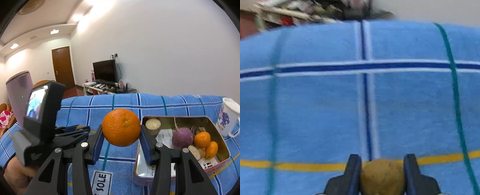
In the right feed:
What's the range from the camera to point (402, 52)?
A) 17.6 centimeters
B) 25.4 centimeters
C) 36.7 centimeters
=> A
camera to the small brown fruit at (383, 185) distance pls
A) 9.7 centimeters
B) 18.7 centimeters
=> A
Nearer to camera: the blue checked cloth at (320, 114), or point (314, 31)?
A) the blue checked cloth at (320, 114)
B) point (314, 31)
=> A
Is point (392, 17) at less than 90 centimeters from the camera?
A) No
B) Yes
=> A
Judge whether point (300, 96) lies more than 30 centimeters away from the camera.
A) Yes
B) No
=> B
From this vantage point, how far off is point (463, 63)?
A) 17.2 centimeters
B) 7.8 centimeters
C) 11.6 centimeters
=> A
